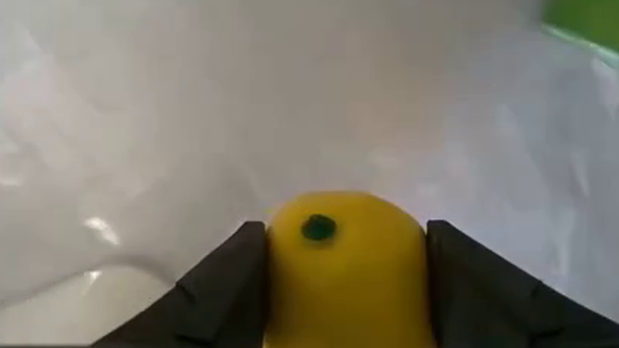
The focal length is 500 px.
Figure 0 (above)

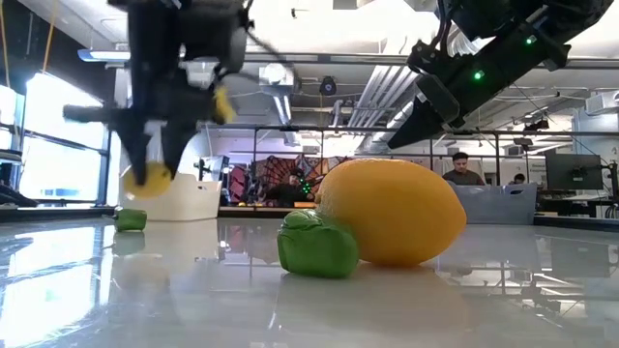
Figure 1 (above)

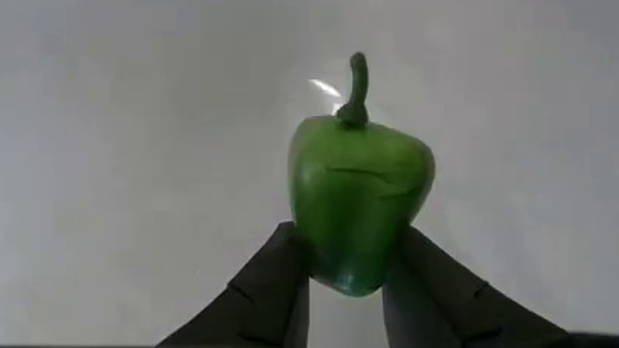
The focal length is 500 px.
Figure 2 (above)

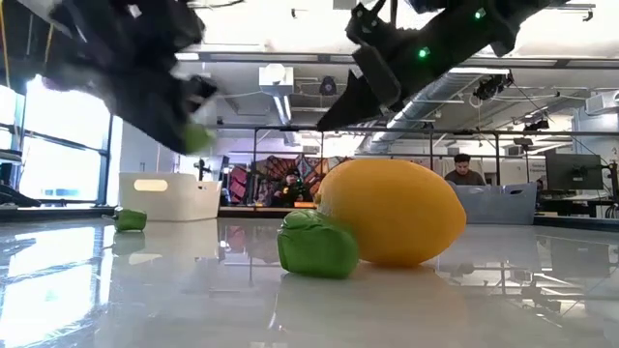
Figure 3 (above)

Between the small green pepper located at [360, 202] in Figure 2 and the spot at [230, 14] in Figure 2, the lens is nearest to the small green pepper located at [360, 202] in Figure 2.
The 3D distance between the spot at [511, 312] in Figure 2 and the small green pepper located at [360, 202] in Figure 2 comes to 32 mm.
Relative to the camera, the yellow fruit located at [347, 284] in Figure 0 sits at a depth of 88 mm.
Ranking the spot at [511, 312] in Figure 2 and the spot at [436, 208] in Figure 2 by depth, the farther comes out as the spot at [436, 208] in Figure 2.
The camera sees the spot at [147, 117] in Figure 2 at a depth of 215 mm.
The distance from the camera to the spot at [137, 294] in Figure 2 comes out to 199 mm.
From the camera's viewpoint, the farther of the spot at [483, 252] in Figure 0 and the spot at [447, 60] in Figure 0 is the spot at [447, 60] in Figure 0.
